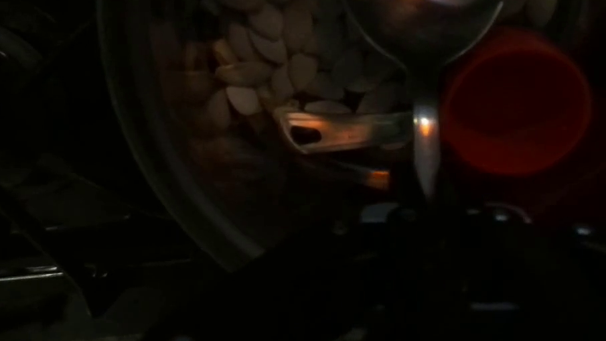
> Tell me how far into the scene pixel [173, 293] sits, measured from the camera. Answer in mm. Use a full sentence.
Pixel [173, 293] has a depth from the camera of 339 mm.
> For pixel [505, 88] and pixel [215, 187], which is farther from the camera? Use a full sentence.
Out of pixel [505, 88] and pixel [215, 187], the one further from the camera is pixel [505, 88].
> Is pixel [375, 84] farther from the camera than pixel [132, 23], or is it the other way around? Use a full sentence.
Out of pixel [375, 84] and pixel [132, 23], the one further from the camera is pixel [375, 84].
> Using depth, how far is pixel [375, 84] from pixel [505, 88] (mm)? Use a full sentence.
Pixel [375, 84] and pixel [505, 88] are 54 mm apart.
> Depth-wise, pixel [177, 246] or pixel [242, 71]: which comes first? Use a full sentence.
Of pixel [177, 246] and pixel [242, 71], the lower depth value goes to pixel [242, 71].
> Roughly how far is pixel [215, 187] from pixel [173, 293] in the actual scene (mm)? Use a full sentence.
The actual distance between pixel [215, 187] and pixel [173, 293] is close to 211 mm.
